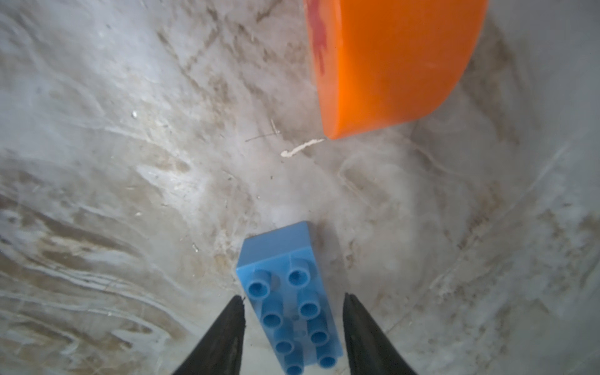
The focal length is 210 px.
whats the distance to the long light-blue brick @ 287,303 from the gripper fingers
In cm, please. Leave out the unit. 0.8
